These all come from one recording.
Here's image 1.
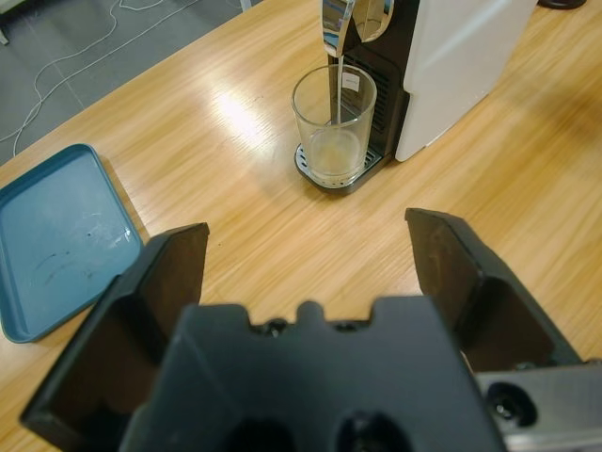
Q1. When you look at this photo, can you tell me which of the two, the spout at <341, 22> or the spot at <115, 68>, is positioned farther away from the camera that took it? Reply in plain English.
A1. It would be the spot at <115, 68>.

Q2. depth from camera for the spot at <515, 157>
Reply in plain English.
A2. Depth: 319 mm.

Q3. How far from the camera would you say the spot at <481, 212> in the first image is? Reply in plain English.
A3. Depth: 297 mm.

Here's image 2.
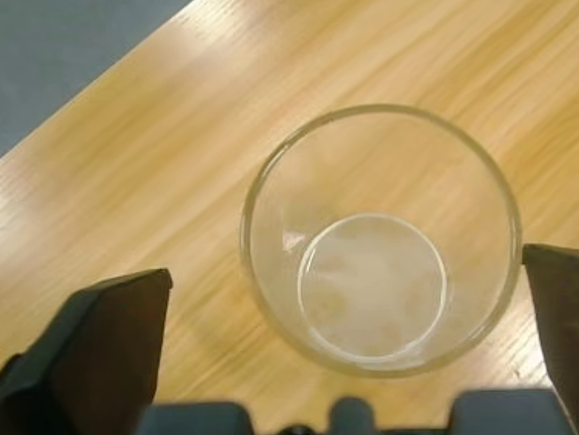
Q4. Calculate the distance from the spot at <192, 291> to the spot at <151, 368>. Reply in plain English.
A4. It's about 92 mm.

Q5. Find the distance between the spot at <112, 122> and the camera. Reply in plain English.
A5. Its depth is about 227 mm.

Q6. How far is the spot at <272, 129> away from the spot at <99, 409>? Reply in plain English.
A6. Best guess: 156 mm.

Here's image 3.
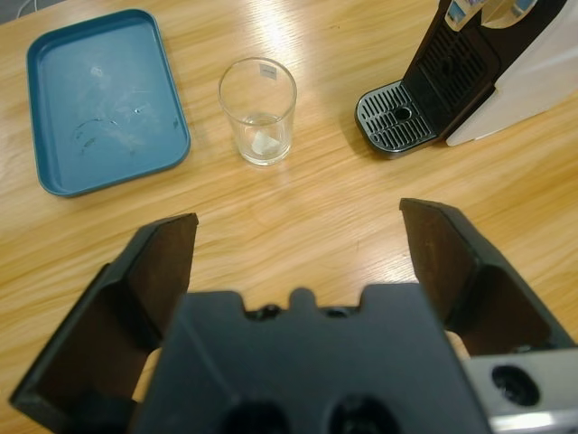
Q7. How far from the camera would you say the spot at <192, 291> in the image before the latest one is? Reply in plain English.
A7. The camera is 198 mm from the spot at <192, 291> in the image before the latest one.

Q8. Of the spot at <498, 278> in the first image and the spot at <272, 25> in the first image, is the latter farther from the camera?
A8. yep

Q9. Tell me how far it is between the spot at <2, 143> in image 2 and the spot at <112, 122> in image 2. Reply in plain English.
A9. About 1097 mm apart.

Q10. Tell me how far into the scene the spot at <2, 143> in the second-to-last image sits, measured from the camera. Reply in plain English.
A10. It's roughly 1159 mm from the lens.

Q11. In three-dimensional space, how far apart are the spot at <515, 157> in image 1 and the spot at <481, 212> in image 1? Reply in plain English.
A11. About 89 mm apart.

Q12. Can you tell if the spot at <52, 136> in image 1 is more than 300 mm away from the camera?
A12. yep

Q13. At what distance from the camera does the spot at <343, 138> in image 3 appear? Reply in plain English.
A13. Depth: 331 mm.

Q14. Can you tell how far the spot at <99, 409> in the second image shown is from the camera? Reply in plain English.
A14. Close to 84 mm.

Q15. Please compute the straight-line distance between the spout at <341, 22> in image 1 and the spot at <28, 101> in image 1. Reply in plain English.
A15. Roughly 2608 mm.

